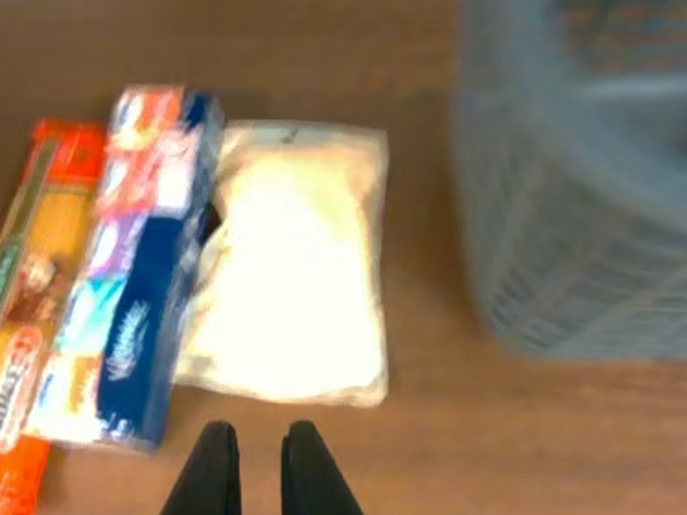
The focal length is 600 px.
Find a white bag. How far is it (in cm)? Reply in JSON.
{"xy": [286, 331], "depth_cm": 42.2}
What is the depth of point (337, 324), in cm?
41.9
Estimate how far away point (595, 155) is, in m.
0.164
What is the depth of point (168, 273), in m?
0.402
